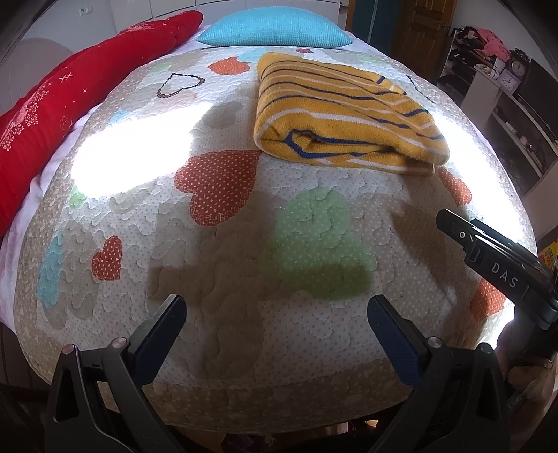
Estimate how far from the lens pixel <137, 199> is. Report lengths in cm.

18.5 centimeters.

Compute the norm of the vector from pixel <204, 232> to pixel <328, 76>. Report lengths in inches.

8.9 inches.

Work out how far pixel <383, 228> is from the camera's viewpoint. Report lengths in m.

0.169 meters.

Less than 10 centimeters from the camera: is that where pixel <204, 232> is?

No.

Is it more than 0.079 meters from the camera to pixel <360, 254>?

Yes.

